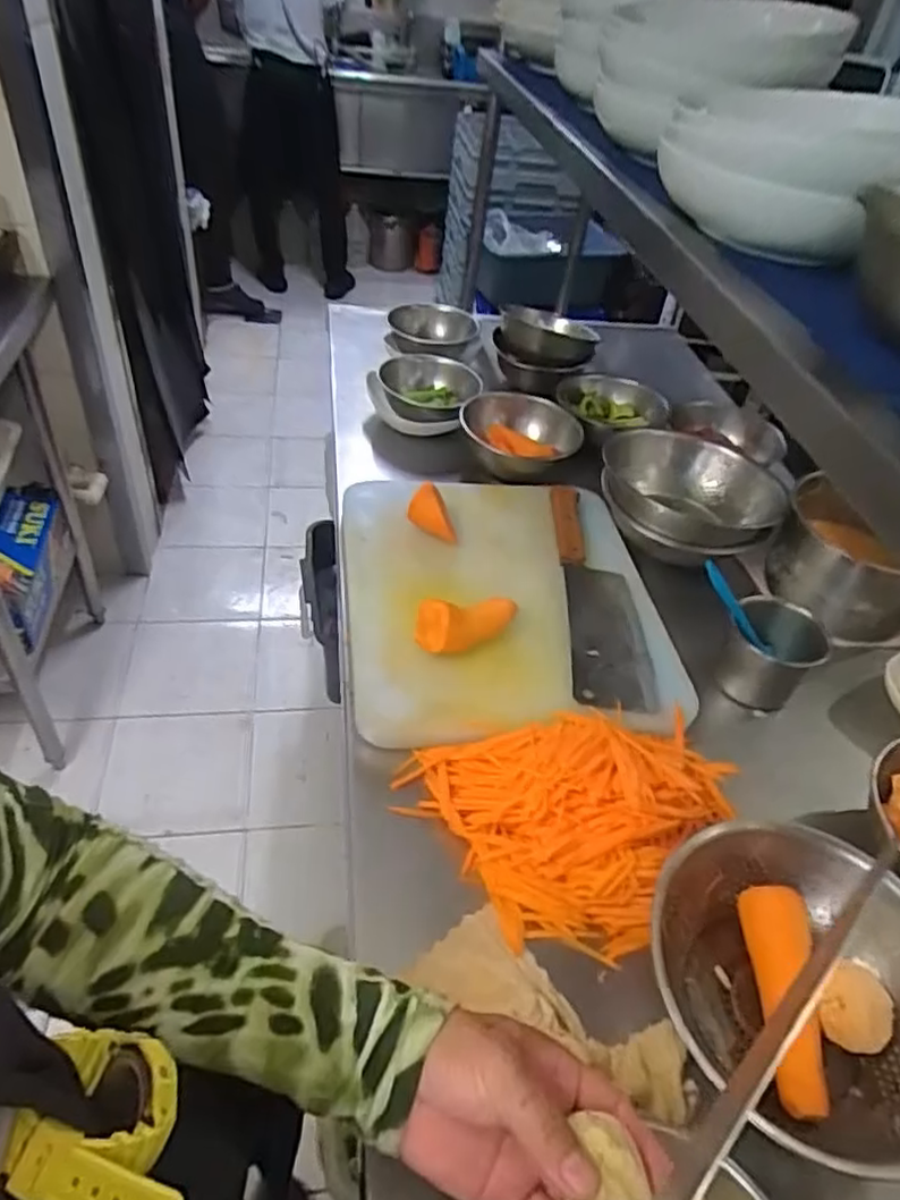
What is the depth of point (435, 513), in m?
0.851
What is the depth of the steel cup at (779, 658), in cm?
78.1
